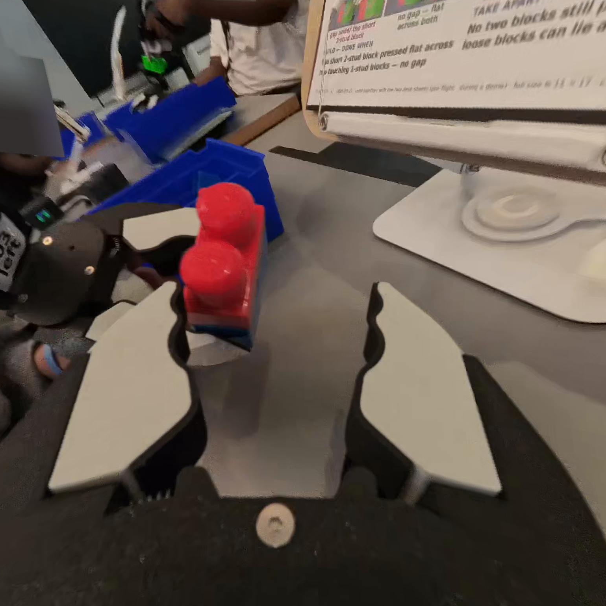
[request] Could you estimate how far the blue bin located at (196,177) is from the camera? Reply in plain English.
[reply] It's 50.8 cm away.
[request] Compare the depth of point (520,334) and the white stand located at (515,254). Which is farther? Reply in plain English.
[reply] The white stand located at (515,254) is the farther one.
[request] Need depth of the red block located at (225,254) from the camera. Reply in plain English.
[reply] The red block located at (225,254) sits about 13.0 cm away.
